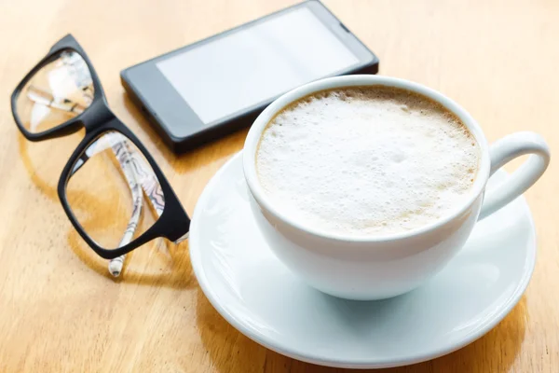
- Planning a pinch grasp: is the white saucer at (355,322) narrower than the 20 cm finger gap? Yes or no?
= Yes
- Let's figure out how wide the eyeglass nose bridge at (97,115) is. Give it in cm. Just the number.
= 1.5
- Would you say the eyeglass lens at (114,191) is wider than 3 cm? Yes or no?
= Yes
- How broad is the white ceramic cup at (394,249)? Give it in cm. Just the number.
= 11.9
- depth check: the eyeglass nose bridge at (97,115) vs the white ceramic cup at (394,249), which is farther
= eyeglass nose bridge
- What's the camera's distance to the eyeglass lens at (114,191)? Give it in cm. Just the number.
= 59.3
